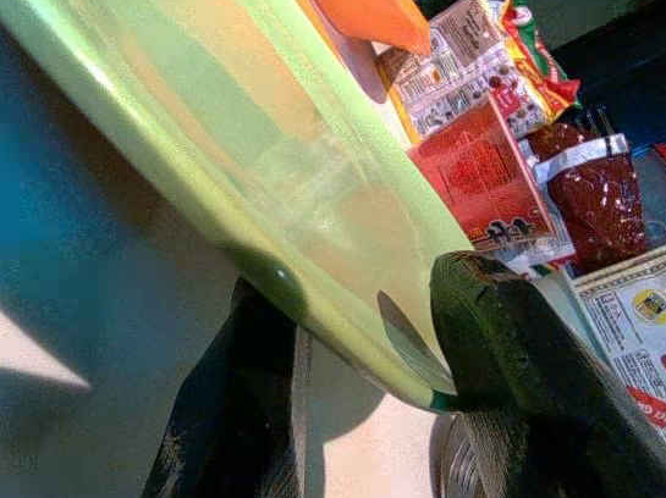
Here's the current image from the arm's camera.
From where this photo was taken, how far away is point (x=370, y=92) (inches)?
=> 16.8in
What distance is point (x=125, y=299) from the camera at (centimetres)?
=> 10.1cm
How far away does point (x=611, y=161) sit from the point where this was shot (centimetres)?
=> 43.4cm
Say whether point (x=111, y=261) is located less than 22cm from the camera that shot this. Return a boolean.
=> true
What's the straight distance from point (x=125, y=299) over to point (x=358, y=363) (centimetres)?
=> 5.5cm
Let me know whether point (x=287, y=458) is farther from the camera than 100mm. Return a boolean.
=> false
